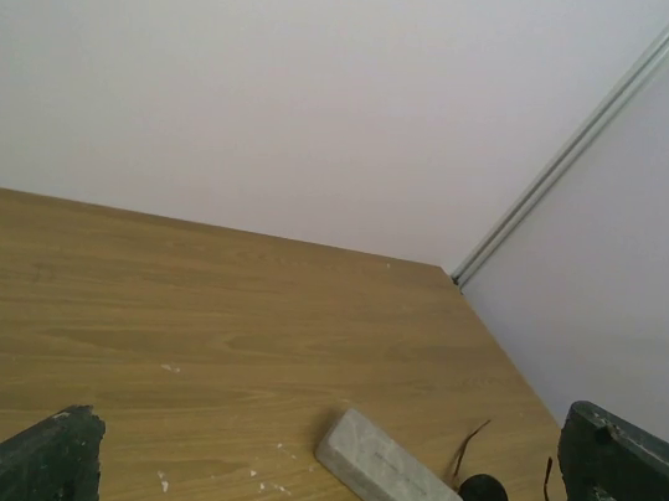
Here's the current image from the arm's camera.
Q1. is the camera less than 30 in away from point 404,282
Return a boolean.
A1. False

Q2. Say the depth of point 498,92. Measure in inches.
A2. Roughly 30.3 in

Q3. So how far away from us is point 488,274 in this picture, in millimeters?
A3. Roughly 1039 mm

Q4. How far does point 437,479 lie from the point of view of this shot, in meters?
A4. Roughly 0.519 m

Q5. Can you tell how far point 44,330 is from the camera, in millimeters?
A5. Roughly 451 mm

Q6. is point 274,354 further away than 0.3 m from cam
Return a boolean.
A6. True

